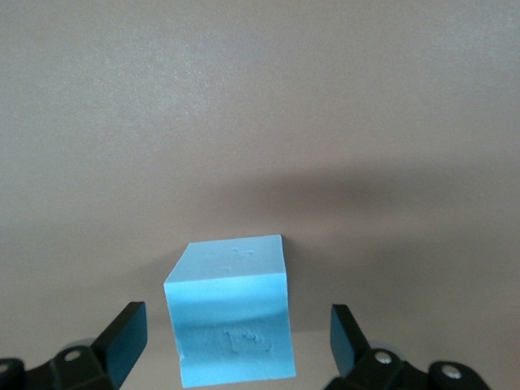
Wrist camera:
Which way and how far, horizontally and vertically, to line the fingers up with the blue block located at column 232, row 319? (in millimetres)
Slide 4 millimeters to the left and 0 millimeters down.
